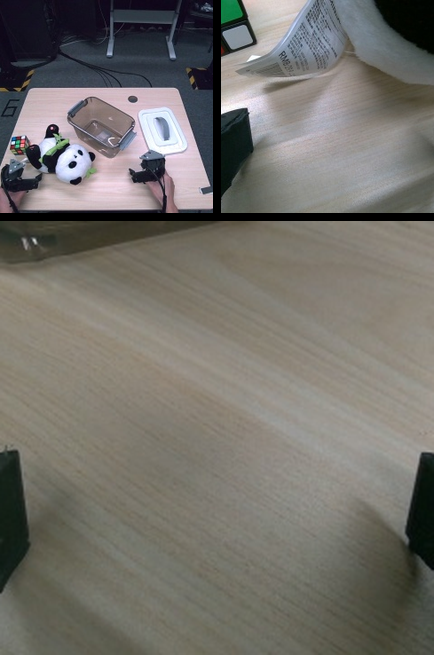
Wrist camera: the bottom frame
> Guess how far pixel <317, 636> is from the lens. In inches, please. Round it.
Approximately 4 in.
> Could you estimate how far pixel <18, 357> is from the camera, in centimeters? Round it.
The depth is 12 cm.
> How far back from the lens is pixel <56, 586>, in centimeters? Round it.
I'd say 9 cm.
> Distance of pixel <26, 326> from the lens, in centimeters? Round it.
Maybe 12 cm.
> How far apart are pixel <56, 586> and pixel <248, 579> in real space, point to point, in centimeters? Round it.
Somewhere around 5 cm.
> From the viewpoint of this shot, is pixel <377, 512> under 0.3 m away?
yes
